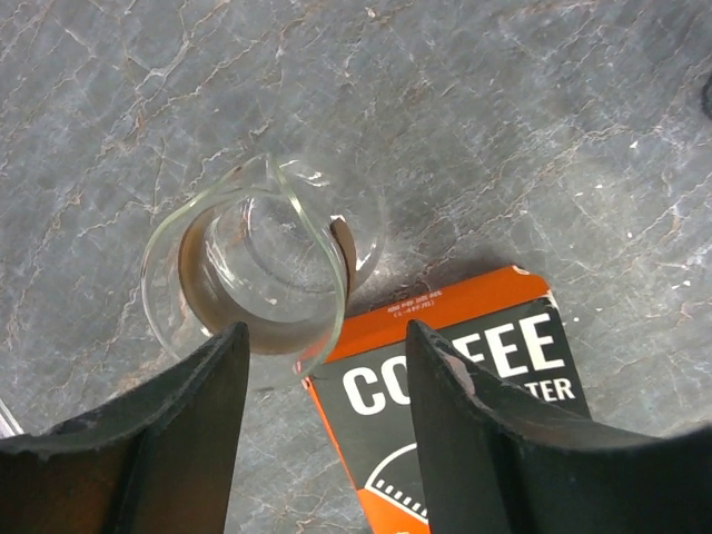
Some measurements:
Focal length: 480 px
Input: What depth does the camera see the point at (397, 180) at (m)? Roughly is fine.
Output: Somewhere near 0.28 meters.
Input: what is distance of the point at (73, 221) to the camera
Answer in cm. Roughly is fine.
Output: Approximately 30 centimeters.
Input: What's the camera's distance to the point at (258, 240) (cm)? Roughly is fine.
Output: I'd estimate 29 centimeters.
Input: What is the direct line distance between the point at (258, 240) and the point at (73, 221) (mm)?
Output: Somewhere around 125 millimeters.
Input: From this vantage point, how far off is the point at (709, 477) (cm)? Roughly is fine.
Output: 3 centimeters, roughly.
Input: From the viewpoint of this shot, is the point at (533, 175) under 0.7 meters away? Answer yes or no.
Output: yes
